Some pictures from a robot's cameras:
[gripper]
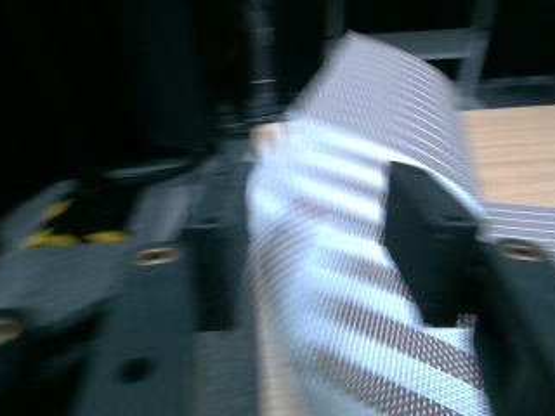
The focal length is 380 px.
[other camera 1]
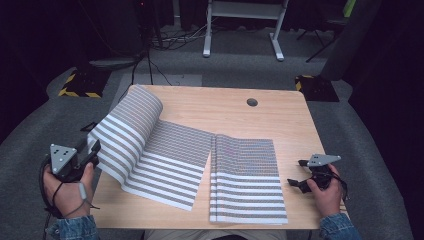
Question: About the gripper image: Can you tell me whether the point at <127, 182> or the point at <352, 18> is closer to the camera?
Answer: The point at <127, 182> is closer.

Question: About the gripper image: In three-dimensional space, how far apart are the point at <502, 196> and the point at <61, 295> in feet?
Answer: Roughly 3.6 feet in a straight line.

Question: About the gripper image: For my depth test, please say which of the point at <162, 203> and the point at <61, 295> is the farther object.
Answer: Farther: the point at <162, 203>

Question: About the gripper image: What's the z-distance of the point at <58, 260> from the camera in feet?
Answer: About 3.8 feet from the camera.

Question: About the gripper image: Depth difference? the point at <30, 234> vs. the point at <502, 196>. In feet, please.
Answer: The point at <30, 234> sits 2.8 feet further back.

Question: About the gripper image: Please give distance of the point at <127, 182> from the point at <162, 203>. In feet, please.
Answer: The distance is about 0.6 feet.

